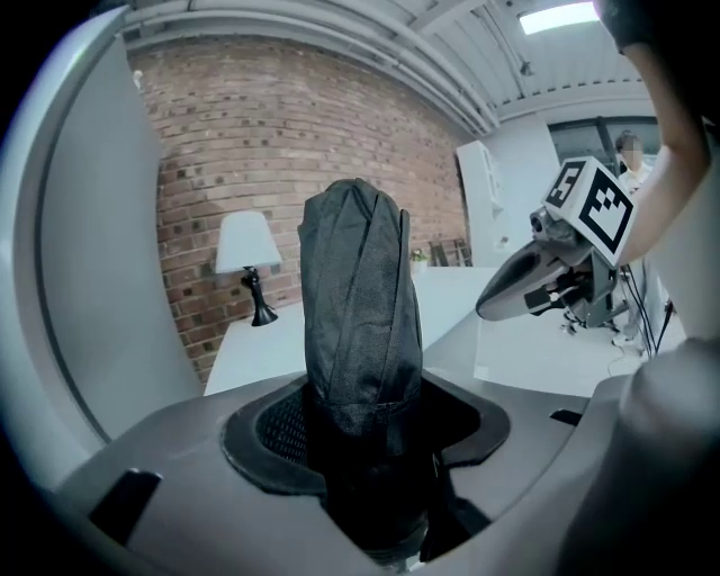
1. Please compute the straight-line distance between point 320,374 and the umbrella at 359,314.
~3.7 cm
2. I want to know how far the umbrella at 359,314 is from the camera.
Roughly 8.0 cm from the viewpoint.
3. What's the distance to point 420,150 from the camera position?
Close to 111.4 cm.
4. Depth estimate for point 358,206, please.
About 9.2 cm from the camera.
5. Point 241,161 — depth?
The camera is 51.7 cm from point 241,161.
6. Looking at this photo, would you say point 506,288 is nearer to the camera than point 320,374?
No.
